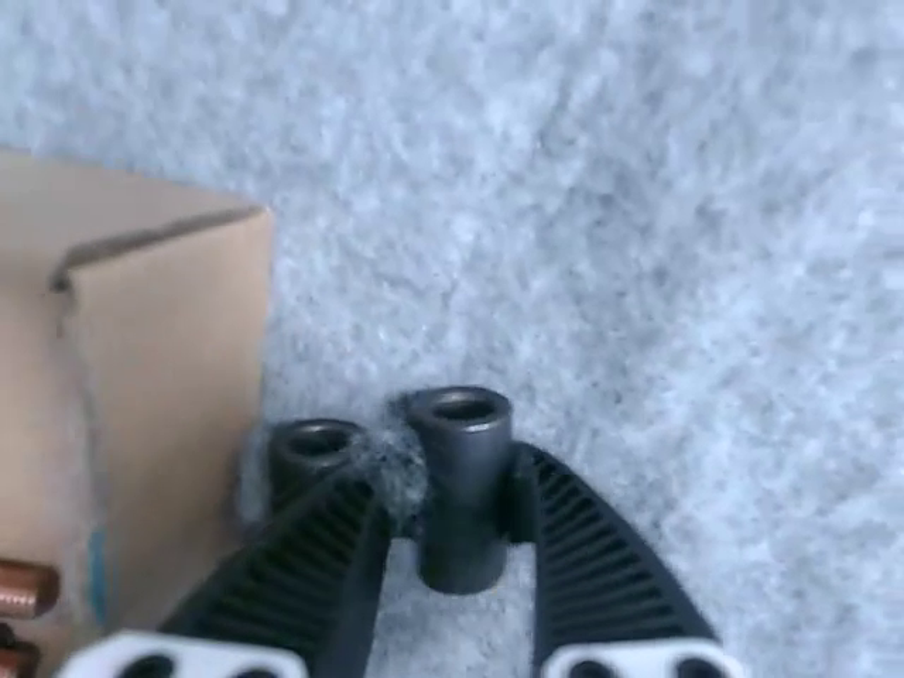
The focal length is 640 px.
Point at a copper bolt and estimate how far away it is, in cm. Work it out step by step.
Pixel: (30, 586)
Opposite edges: (29, 564), (29, 617)
Apparent size = 617 − 564 = 53 px
Actual size ≈ 1.2 cm
Distance = focal length × actual size / apparent size = 640 × 1.2 / 53 = 14.5 cm
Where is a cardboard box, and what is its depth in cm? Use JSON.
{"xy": [136, 278], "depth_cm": 8.9}
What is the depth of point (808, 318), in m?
0.114
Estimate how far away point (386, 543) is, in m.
0.112
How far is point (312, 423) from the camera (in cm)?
13.2
